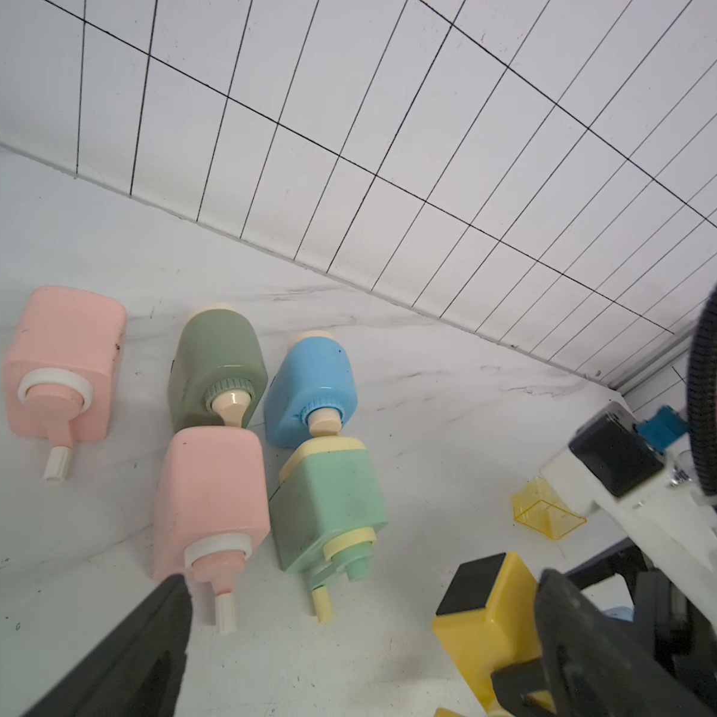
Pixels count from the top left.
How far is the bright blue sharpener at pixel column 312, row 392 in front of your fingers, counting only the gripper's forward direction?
About 19.8 cm
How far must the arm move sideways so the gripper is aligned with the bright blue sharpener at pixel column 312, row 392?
Left 2.5 cm
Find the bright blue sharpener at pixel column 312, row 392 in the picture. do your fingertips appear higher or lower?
Lower
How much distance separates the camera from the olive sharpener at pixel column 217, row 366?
About 27.1 cm
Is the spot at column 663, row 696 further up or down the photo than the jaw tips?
Down
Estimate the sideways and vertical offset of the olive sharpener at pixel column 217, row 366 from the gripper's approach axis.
Left 8.6 cm / down 3.8 cm
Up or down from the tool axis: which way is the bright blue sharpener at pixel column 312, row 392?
Down
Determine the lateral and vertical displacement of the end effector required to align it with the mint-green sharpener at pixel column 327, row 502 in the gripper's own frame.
Left 1.2 cm / down 10.0 cm
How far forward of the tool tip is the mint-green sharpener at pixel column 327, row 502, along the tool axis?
About 12.5 cm
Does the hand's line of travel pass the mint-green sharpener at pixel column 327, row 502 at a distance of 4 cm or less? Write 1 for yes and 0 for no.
0
